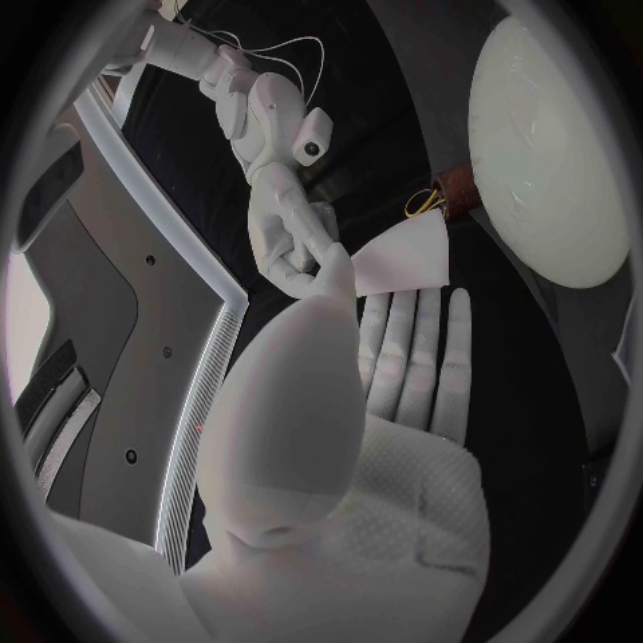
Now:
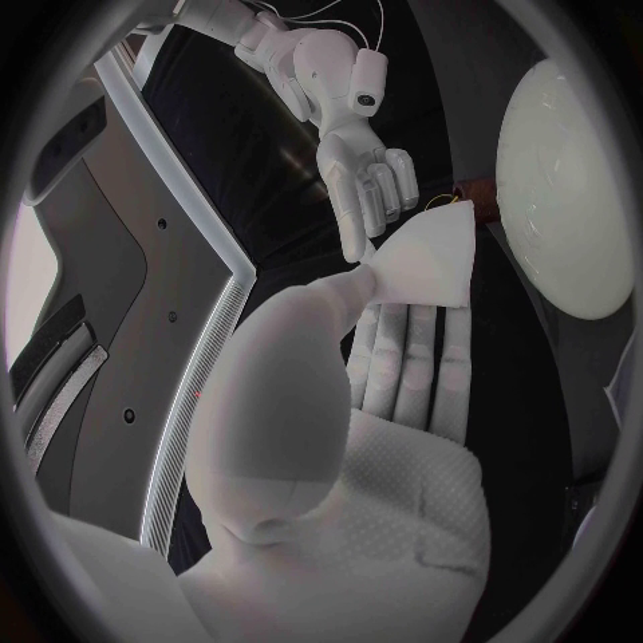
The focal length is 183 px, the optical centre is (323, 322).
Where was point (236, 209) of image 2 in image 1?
[222, 237]
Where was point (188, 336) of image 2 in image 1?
[184, 370]
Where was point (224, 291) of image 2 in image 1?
[217, 320]
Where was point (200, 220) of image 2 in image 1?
[187, 252]
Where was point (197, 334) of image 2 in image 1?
[193, 367]
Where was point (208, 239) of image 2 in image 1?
[197, 270]
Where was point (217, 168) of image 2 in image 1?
[200, 198]
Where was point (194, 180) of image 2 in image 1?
[179, 213]
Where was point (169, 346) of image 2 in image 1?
[166, 382]
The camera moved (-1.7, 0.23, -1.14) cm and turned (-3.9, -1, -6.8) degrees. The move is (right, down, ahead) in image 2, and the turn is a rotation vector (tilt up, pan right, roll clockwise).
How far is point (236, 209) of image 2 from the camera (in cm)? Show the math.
Same point in image 1: (222, 237)
Lens distortion: too large to triangulate
Depth by eye ≈ 127.2 cm
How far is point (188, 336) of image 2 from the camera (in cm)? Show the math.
Same point in image 1: (184, 370)
Lens distortion: too large to triangulate
Depth by eye ≈ 109.4 cm
